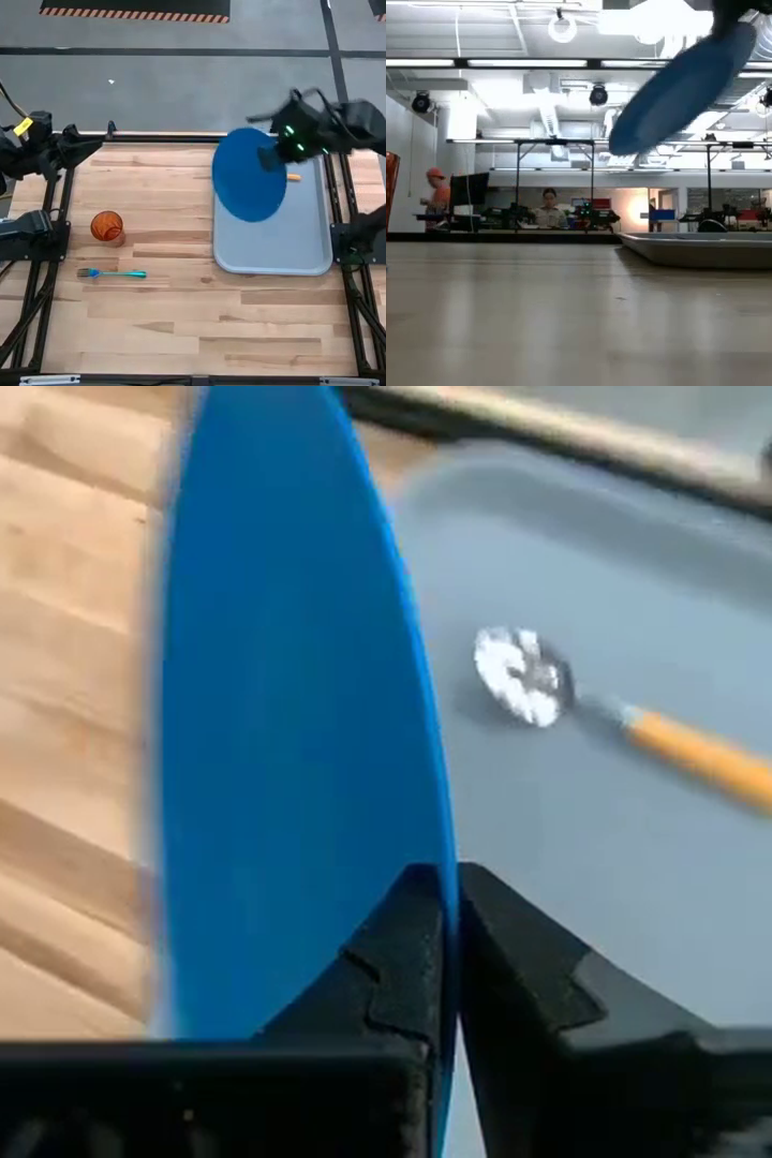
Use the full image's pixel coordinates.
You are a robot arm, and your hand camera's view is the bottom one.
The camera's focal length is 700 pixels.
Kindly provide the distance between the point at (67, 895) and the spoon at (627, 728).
roughly 37 cm

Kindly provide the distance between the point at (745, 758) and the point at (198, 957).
roughly 32 cm

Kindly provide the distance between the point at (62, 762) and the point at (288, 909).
roughly 37 cm

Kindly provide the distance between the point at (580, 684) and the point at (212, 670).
roughly 29 cm

